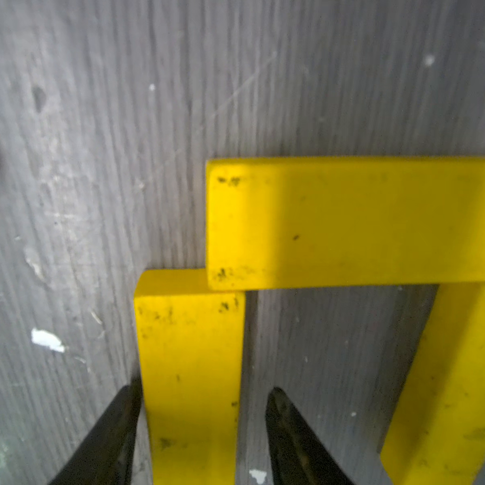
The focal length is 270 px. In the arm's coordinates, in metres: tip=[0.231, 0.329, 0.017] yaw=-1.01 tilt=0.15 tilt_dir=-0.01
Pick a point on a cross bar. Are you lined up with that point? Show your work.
Cross bar: at (383, 223)
Going straight down, the gripper lands at: (215, 399)
Offset right in the image ≈ 0.037 m
Offset up in the image ≈ 0.063 m
Image right, in the arm's axes = (cos(yaw), sin(yaw)) = (cos(-1.01), sin(-1.01)) = (0.532, -0.847)
Image up, in the arm's axes = (-sin(yaw), cos(yaw)) = (0.847, 0.532)
Move = offset right * image right + offset up * image up = 0.037 * (0.532, -0.847) + 0.063 * (0.847, 0.532) = (0.073, 0.002) m
New position = tip + move = (0.231, 0.329) + (0.073, 0.002) = (0.304, 0.331) m
Distance to move = sqrt(0.073^2 + 0.002^2) = 0.073 m
Lined up (within 0.02 m)? 0.073 >= 0.02, so no
